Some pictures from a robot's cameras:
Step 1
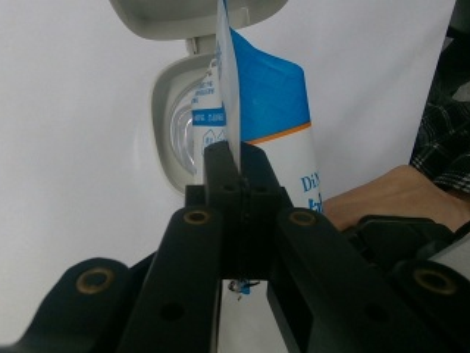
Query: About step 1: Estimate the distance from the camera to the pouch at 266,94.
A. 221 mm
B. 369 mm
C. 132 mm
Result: C
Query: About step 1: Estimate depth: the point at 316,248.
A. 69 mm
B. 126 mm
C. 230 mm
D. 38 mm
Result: A
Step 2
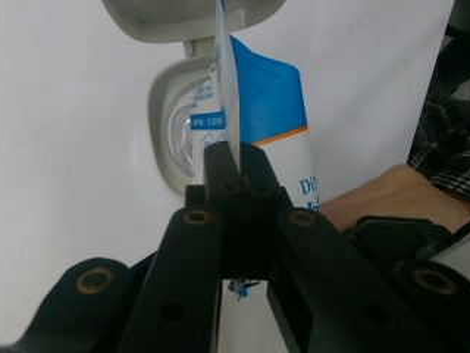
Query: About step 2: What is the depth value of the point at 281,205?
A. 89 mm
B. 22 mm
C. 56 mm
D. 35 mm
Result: A
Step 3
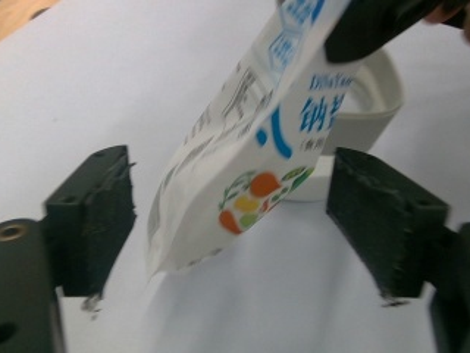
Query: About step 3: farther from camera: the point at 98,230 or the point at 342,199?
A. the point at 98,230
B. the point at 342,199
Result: B
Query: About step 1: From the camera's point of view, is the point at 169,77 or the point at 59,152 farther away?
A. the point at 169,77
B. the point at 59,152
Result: B
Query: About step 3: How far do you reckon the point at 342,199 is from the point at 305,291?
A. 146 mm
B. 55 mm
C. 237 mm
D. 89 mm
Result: A
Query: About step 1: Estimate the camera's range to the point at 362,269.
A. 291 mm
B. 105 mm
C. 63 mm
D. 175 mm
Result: C
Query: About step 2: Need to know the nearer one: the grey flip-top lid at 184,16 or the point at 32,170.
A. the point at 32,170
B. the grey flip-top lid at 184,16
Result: B
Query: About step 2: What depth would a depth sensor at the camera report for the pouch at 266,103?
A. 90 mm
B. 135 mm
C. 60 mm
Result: B
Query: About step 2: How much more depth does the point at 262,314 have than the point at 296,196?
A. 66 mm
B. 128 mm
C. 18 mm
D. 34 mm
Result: B
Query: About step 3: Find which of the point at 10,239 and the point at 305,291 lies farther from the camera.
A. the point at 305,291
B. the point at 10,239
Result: A
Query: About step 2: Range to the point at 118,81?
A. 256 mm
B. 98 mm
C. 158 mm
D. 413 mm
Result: A
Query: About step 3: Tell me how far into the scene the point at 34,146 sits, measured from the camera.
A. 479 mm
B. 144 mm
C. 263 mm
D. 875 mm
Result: C
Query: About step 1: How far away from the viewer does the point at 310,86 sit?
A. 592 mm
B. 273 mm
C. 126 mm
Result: B
